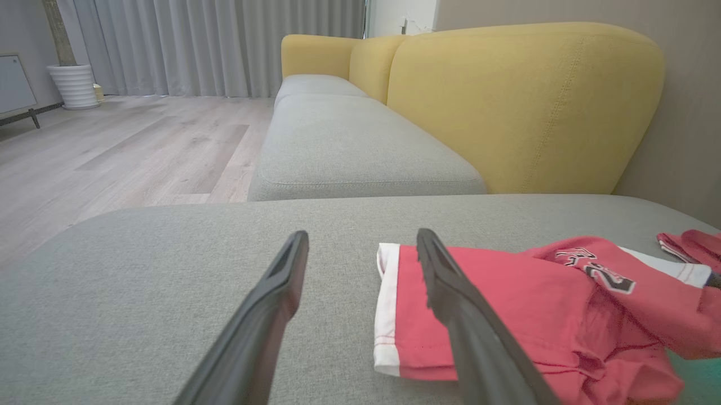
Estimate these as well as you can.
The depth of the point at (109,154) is 1505 millimetres.
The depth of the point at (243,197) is 1201 millimetres.
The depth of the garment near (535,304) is 193 millimetres.
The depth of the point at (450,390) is 187 millimetres.
